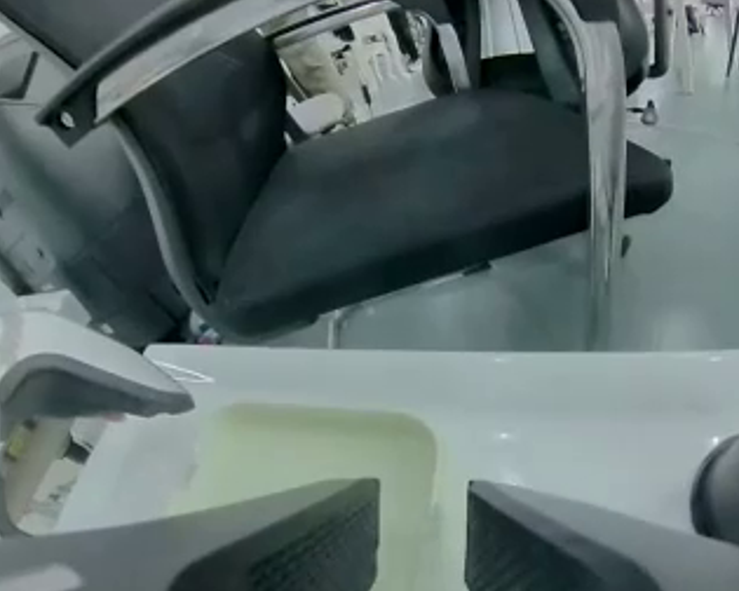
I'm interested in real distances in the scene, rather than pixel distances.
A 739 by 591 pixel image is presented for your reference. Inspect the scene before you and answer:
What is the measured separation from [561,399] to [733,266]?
0.938 m

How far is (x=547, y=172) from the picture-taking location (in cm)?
29.6

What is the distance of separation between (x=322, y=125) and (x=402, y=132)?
480 millimetres

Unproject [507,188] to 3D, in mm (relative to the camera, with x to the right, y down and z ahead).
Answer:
(124, -99, 299)

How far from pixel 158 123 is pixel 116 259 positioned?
74.9 centimetres

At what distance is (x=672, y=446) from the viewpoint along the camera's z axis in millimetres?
84

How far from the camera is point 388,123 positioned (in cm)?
56.2

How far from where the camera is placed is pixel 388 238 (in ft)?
1.000

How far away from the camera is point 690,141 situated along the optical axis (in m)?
0.941

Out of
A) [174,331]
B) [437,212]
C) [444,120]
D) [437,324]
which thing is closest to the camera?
[437,212]

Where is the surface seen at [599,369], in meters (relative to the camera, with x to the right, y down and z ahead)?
(0.085, 0.028, 0.113)

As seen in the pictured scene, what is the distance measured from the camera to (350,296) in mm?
314

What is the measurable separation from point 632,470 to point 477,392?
2.46 inches

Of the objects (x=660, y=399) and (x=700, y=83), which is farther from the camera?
(x=700, y=83)

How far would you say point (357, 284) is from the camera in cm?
30.8

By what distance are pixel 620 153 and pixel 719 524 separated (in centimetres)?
24.2

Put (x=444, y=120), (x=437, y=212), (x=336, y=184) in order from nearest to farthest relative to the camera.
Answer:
(x=437, y=212) → (x=336, y=184) → (x=444, y=120)

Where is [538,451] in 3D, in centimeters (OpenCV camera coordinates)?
(5.7, 5.4, 10.5)

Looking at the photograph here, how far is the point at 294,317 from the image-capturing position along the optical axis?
12.78 inches

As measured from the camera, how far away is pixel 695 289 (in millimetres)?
602

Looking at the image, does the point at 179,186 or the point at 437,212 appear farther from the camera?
the point at 437,212

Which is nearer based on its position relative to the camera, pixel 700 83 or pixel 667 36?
pixel 667 36

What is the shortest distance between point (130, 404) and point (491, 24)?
0.718 metres
